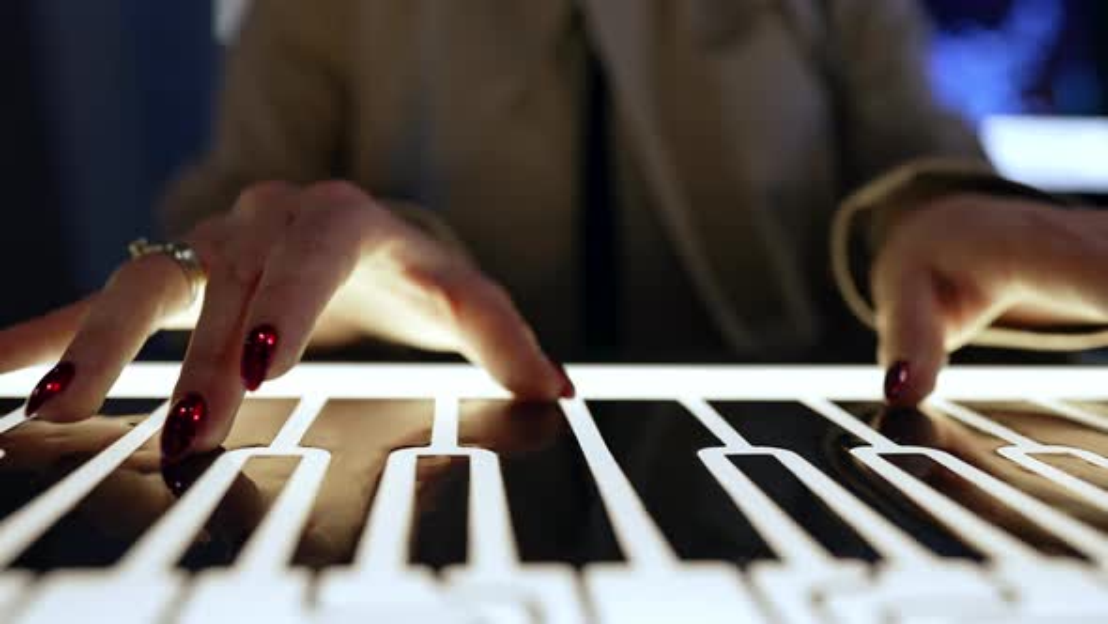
Prompt: How big is the gold ring at [179, 258] along its longest side, in cm?
Response: 2.0 cm

